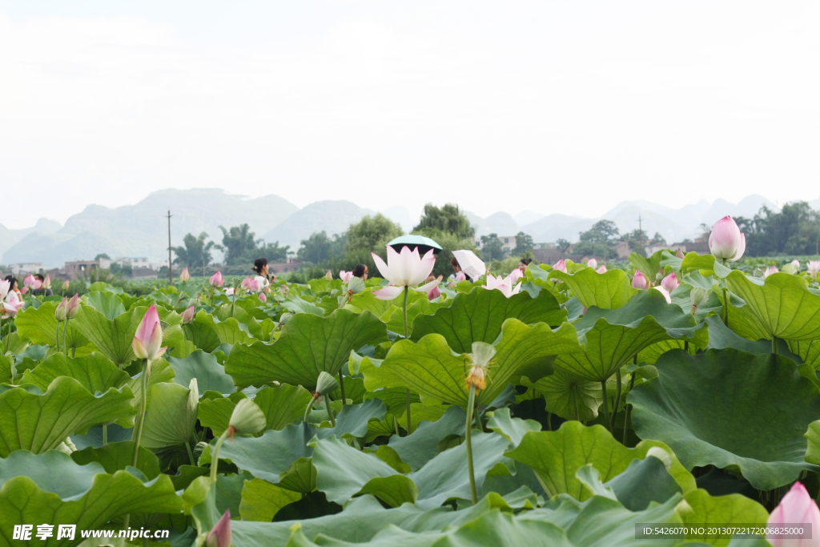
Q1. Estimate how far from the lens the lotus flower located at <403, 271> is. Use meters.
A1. About 2.15 meters.

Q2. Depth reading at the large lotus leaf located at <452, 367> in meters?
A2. About 1.55 meters.

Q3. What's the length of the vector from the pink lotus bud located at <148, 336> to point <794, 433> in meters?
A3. About 1.47 meters.

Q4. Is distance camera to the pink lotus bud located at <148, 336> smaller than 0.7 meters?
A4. Nope.

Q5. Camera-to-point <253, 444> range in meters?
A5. About 1.65 meters.

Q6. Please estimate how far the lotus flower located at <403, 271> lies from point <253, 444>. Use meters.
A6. About 0.73 meters.

